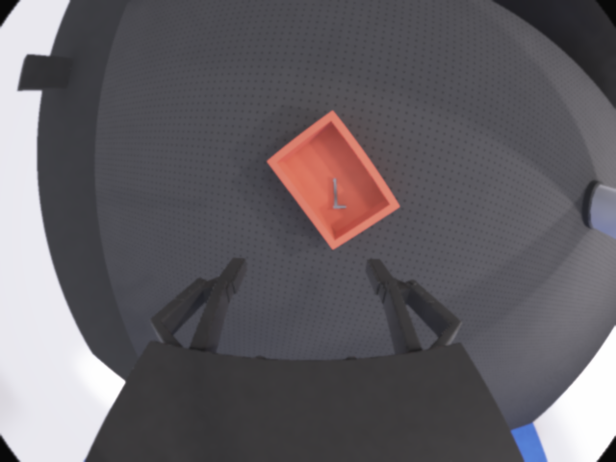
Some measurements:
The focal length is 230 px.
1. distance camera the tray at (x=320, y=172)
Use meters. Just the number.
0.255
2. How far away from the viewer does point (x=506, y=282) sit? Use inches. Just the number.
10.0
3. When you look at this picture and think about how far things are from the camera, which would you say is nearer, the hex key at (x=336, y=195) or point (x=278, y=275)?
hex key at (x=336, y=195)
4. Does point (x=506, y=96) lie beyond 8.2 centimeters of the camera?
Yes.
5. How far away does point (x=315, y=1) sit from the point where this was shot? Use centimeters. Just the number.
18.5
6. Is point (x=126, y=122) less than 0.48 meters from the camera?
Yes.
